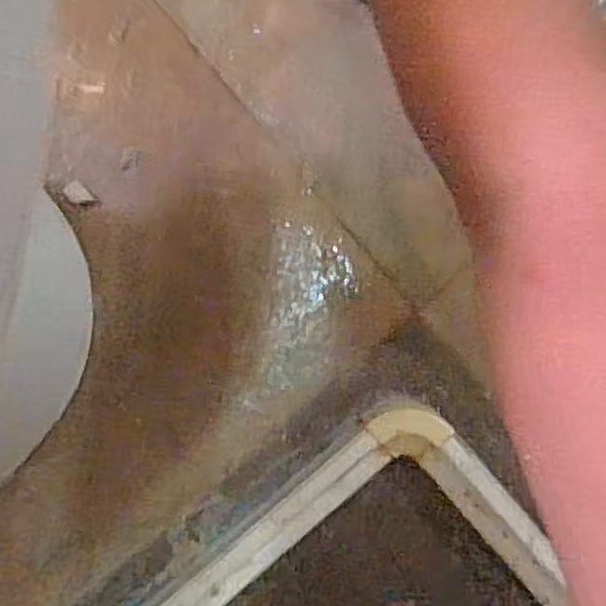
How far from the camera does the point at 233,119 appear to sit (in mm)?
521

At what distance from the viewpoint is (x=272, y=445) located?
51.2cm

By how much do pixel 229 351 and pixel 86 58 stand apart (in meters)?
0.241

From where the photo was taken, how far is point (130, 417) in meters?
0.517

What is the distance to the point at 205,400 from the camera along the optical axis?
516 mm

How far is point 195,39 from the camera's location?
0.518 meters

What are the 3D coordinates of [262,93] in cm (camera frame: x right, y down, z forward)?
(-3.0, -16.1, 51.8)

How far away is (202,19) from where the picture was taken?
51.7cm

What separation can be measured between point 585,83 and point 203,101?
15.51 inches

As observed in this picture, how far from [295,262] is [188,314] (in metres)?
0.089

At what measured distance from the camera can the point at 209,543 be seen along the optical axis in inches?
20.00

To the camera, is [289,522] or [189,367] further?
[189,367]

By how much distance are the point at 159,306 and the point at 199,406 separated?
3.14 inches

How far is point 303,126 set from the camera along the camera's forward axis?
513mm

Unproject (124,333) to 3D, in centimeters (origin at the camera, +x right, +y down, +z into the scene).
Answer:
(-13.0, 2.1, 51.4)

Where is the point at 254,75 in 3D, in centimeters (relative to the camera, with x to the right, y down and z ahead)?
(-3.7, -17.5, 51.9)

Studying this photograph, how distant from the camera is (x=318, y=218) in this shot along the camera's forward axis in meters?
0.515

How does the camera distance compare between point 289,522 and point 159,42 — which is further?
point 159,42

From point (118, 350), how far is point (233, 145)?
0.575ft

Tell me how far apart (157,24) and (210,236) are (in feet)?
0.543
